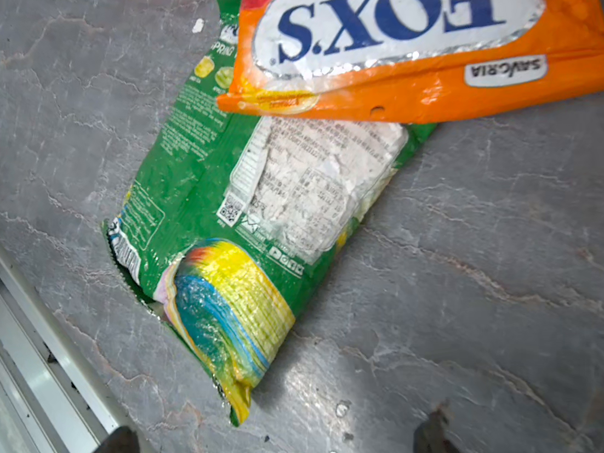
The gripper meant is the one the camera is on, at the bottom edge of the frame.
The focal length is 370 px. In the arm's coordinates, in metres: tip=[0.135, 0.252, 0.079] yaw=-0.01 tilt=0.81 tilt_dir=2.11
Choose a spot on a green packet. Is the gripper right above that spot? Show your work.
Green packet: pixel (252, 196)
Where the gripper would land: (350, 400)
Gap right in the picture ~ -0.030 m
Gap up in the picture ~ 0.080 m
Picture right, in the arm's axes = (cos(yaw), sin(yaw)) = (cos(-0.01), sin(-0.01)) = (1.000, -0.010)
Picture up, in the arm's axes = (-sin(yaw), cos(yaw)) = (0.010, 1.000)
Move = gap right * picture right + gap up * picture up = -0.030 * (1.000, -0.010) + 0.080 * (0.010, 1.000) = (-0.029, 0.080) m
Target = tip + move = (0.135, 0.252) + (-0.029, 0.080) = (0.106, 0.332) m
Distance to move = sqrt((-0.029)**2 + 0.080**2) = 0.085 m
Lined up (within 0.02 m)? 0.085 >= 0.02, so no
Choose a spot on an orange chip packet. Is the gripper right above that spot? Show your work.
Orange chip packet: pixel (417, 22)
Where the gripper would land: (350, 400)
Gap right in the picture ~ 0.040 m
Gap up in the picture ~ 0.126 m
Picture right, in the arm's axes = (cos(yaw), sin(yaw)) = (cos(-0.01), sin(-0.01)) = (1.000, -0.010)
Picture up, in the arm's axes = (-sin(yaw), cos(yaw)) = (0.010, 1.000)
Move = gap right * picture right + gap up * picture up = 0.040 * (1.000, -0.010) + 0.126 * (0.010, 1.000) = (0.041, 0.126) m
Target = tip + move = (0.135, 0.252) + (0.041, 0.126) = (0.176, 0.378) m
Distance to move = sqrt(0.041**2 + 0.126**2) = 0.133 m
Lined up (within 0.02 m)? 0.133 >= 0.02, so no
